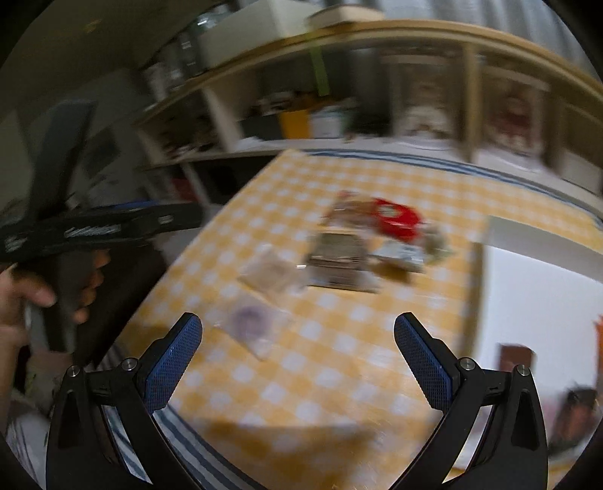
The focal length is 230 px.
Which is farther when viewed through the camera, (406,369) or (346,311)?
(346,311)

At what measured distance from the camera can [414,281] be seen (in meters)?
0.243

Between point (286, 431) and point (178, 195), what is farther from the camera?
point (178, 195)

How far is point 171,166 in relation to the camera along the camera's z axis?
1.012 m

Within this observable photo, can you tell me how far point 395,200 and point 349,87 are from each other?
0.516 metres

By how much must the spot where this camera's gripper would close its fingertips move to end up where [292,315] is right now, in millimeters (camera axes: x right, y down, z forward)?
(-7, 42, 127)

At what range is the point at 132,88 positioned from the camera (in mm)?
1217

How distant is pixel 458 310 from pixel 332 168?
337 millimetres

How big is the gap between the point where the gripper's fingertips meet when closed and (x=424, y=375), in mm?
77

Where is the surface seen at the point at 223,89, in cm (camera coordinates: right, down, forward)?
(-24.2, -51.4, 60.4)

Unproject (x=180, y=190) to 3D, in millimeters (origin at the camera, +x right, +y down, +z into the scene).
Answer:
(-625, -303, 1106)

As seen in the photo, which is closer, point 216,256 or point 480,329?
point 480,329

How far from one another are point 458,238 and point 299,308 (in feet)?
0.756

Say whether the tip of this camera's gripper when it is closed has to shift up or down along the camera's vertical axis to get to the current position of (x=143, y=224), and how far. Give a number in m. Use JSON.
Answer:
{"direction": "up", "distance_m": 0.051}

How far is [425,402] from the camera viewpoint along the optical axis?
0.154 m

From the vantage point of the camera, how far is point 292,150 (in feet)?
1.608

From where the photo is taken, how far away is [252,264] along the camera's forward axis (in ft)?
1.046

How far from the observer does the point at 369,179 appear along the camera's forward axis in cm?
38.2

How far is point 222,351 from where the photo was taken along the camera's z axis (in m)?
0.239

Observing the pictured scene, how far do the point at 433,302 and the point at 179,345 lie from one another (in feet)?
0.799

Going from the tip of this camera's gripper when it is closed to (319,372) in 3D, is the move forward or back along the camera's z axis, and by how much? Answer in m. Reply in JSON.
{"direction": "forward", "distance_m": 0.076}

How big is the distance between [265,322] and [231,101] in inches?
28.30

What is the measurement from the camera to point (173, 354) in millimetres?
77

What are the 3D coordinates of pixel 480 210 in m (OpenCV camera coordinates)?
(0.281, -0.056, 0.270)

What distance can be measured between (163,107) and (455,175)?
0.994 meters

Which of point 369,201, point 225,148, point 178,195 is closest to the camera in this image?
point 369,201

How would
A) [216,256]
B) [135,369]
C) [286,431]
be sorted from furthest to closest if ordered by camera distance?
1. [216,256]
2. [286,431]
3. [135,369]
